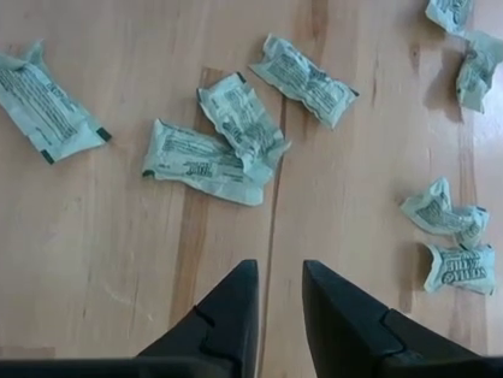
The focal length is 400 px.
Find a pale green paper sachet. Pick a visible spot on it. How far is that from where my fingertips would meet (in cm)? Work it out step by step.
Where the fingertips would meet: at (288, 282), depth ≈ 10.9 cm
Pale green paper sachet: at (54, 120), depth ≈ 16.0 cm
Forward = object depth - fingertip depth = 16.0 - 10.9 = 5.1 cm
Right of the fingertips ≈ -9.1 cm
Down from the fingertips ≈ -5.7 cm
Total distance = √(forward² + right² + down²) = √(5.1² + (-9.1)² + (-5.7)²) = 11.9 cm
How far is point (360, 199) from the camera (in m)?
0.212
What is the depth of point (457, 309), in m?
0.225
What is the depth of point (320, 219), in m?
0.203
